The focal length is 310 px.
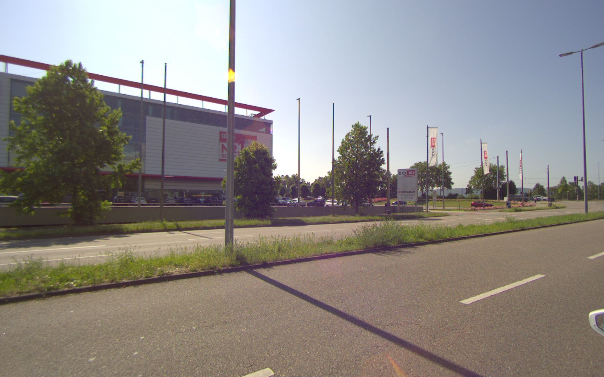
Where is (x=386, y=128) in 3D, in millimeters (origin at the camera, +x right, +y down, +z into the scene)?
(9636, -7027, 36302)

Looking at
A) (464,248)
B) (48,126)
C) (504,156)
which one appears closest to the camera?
(464,248)

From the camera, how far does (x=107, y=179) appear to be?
2188 cm

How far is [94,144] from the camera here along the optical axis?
20.5 meters

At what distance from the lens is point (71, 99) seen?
20.0 m

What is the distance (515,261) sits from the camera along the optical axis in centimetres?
685

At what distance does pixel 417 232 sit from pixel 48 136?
21386 millimetres

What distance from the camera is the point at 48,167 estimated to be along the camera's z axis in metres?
19.6

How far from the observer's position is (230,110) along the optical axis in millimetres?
7123

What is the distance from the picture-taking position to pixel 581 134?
2316 cm

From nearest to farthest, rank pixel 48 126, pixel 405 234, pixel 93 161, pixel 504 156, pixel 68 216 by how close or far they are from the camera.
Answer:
pixel 405 234, pixel 48 126, pixel 93 161, pixel 68 216, pixel 504 156

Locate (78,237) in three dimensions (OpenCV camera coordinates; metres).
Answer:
(-9.79, 1.95, 13.40)

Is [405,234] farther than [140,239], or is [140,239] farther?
[140,239]

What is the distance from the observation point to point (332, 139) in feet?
106

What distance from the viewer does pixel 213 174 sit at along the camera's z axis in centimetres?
7923

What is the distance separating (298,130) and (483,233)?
95.2 feet

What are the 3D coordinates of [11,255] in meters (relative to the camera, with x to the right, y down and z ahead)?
(-8.10, 1.74, 8.58)

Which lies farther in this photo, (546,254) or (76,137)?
(76,137)

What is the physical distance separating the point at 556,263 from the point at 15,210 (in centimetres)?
3116

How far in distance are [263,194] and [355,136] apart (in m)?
13.3

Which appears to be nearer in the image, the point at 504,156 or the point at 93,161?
the point at 93,161

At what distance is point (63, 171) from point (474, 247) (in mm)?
21291

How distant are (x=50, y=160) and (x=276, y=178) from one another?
645 inches
